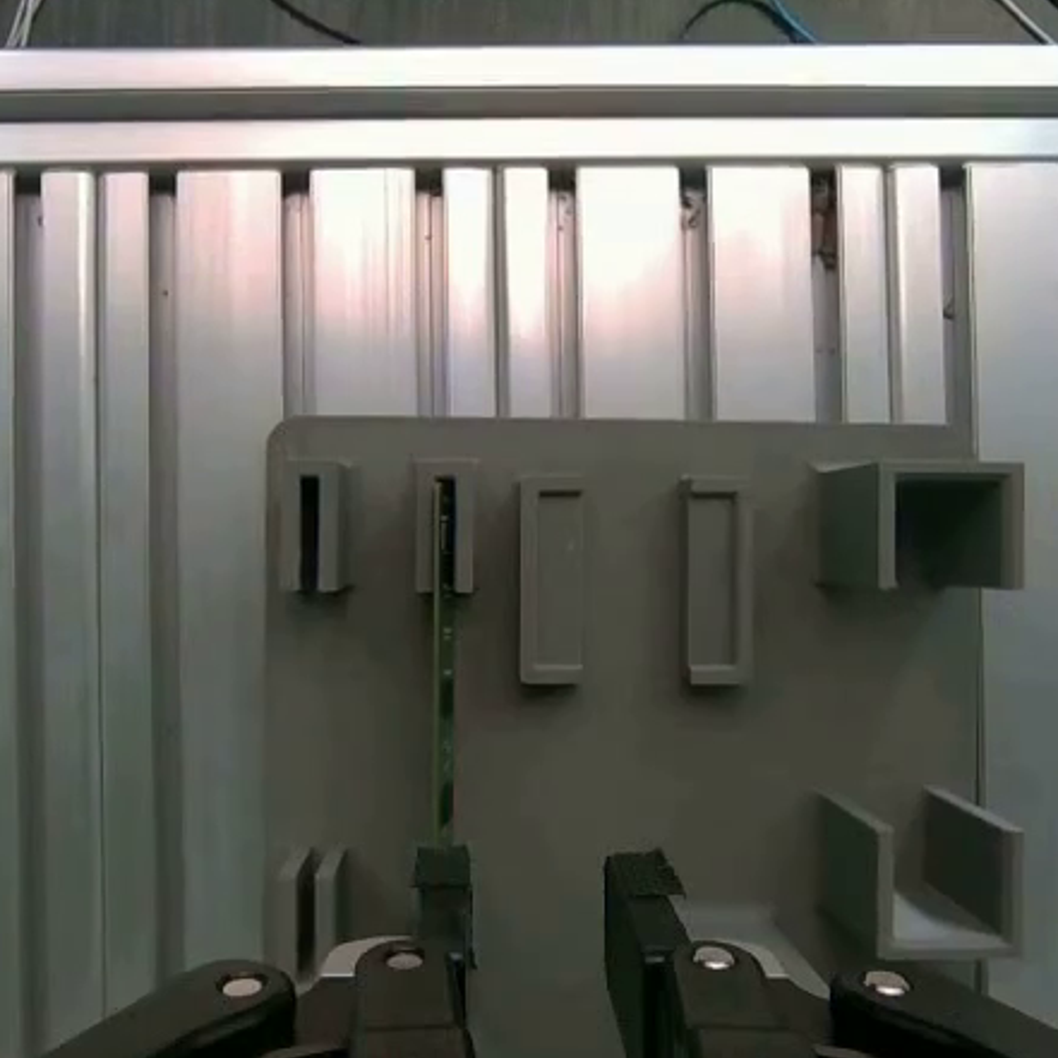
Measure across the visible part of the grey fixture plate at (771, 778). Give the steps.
Actual size ~ 20.6 cm
Edges: (268, 750), (976, 757)
Apparent size = sqrt((976 - 268)**2 + (757 - 750)**2) = 708 px
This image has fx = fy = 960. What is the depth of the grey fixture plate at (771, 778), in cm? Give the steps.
Depth = focal length * actual size / apparent size = 960 * 20.6 / 708 = 27.9 cm
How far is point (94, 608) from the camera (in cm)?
27.9
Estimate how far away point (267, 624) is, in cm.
27.4
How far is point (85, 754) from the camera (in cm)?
27.8
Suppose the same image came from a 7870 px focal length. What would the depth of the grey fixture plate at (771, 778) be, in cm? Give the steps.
Depth = focal length * actual size / apparent size = 7870 * 20.6 / 708 = 229.0 cm
